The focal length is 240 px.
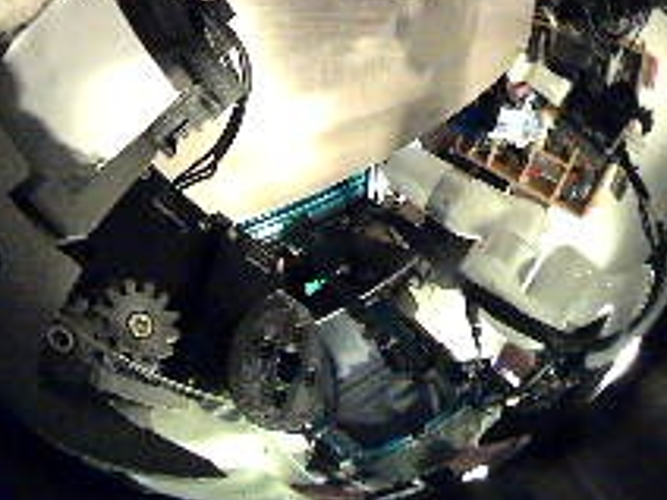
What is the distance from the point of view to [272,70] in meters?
0.137

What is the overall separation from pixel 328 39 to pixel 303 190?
0.528 feet

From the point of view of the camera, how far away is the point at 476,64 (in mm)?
300

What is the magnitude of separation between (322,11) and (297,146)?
0.126m

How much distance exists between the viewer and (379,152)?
0.951 ft

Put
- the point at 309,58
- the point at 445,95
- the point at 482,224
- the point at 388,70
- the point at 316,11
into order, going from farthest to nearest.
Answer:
1. the point at 482,224
2. the point at 445,95
3. the point at 388,70
4. the point at 309,58
5. the point at 316,11

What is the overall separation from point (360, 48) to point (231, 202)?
193 mm

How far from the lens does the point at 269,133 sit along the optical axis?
0.596 ft

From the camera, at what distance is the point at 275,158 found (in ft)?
0.680

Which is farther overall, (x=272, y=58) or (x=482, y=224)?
(x=482, y=224)

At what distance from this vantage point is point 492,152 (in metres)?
2.074

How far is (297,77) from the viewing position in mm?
152

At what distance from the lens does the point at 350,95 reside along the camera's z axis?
19.7 centimetres

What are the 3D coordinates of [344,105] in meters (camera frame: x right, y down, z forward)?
(0.014, -0.132, 0.202)

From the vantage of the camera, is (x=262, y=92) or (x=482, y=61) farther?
(x=482, y=61)

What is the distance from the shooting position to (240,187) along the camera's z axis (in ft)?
0.698

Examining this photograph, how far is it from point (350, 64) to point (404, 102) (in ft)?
0.353

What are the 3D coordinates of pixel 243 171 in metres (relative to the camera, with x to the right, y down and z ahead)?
(-0.079, -0.063, 0.200)

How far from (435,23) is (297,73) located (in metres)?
0.200

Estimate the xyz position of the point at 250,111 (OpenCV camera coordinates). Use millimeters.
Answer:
(-65, -99, 156)

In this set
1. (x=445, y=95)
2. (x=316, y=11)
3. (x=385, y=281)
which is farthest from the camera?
(x=385, y=281)

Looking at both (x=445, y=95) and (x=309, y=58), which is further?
(x=445, y=95)
